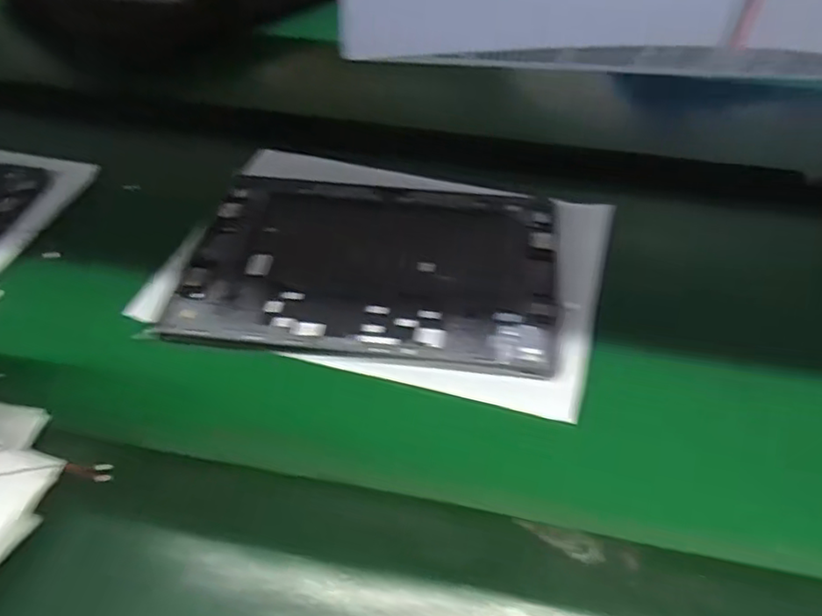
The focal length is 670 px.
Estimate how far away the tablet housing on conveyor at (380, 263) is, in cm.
46.6
